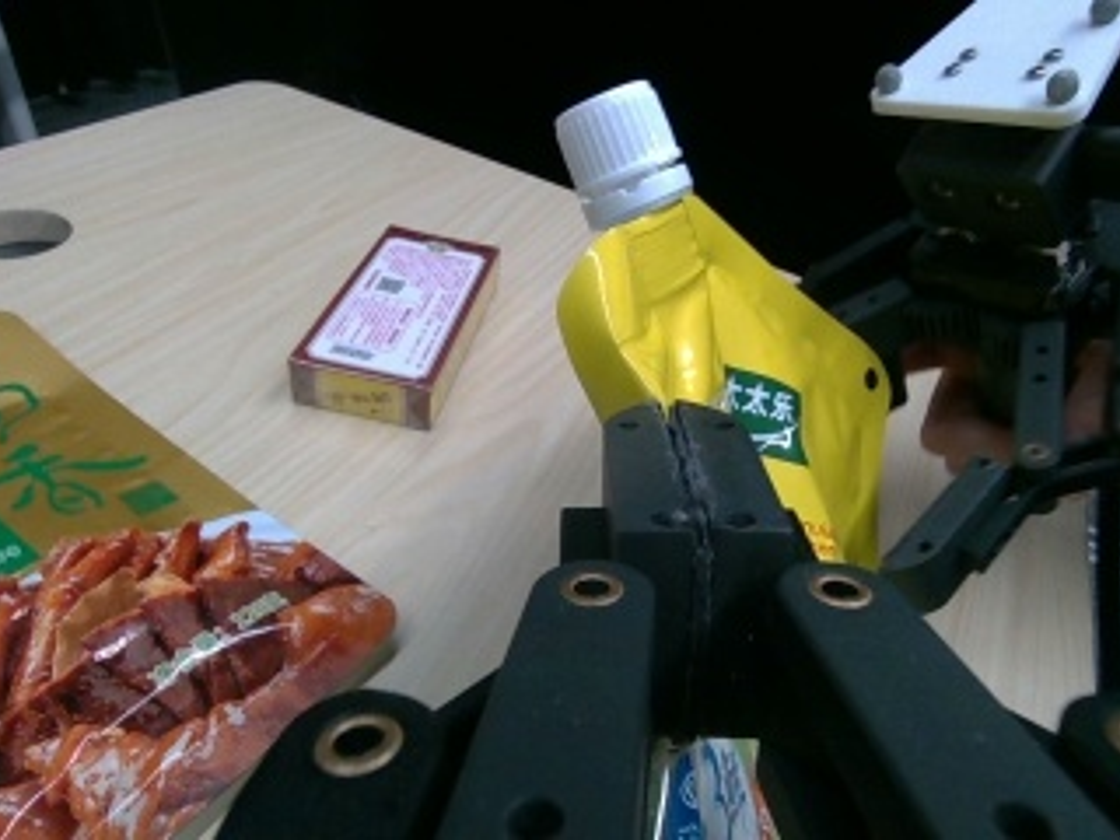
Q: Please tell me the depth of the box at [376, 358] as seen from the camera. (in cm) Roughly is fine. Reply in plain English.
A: The camera is separated from the box at [376, 358] by 31 centimetres.
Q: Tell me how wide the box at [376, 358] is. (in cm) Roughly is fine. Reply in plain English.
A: From the image, the width of the box at [376, 358] is estimated at 6 centimetres.
